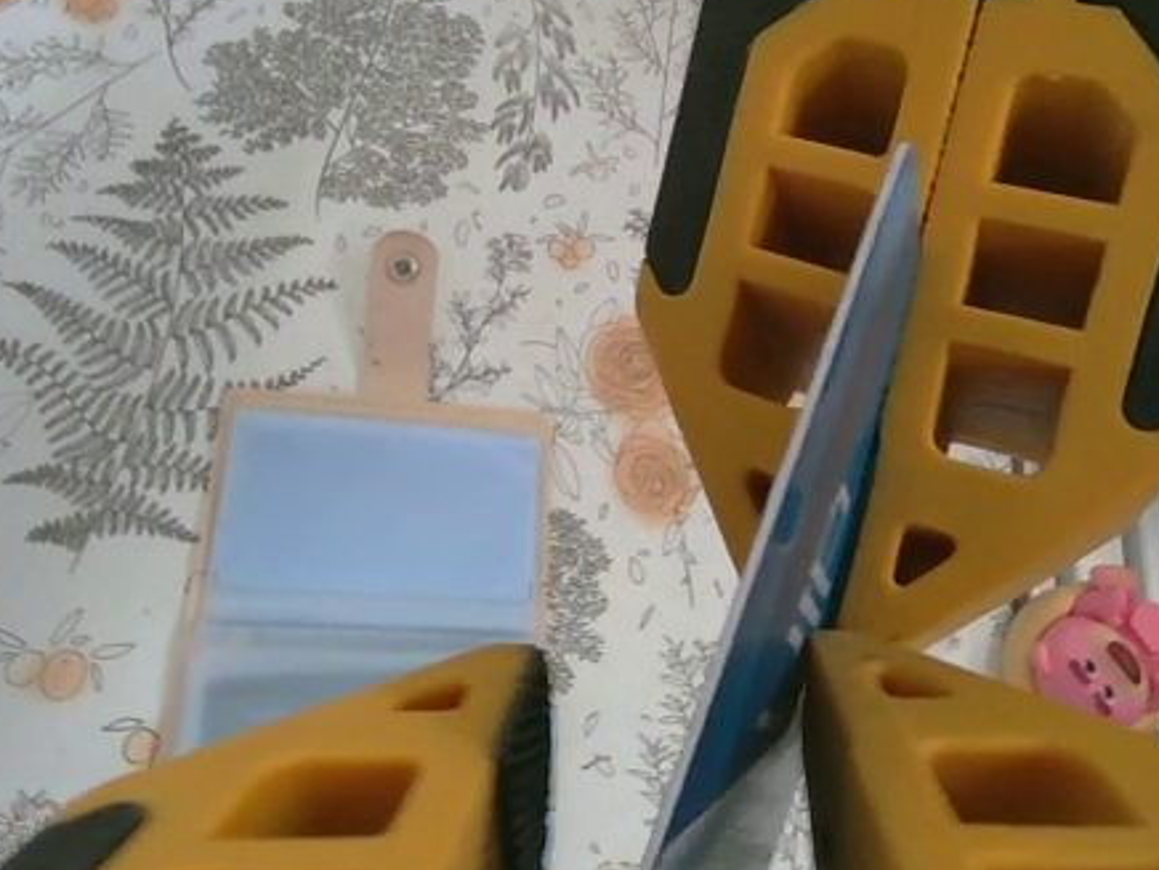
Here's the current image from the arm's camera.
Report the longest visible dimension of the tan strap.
I'd guess 55 mm.
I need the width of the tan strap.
About 22 mm.
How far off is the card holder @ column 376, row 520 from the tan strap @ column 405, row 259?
Roughly 85 mm.
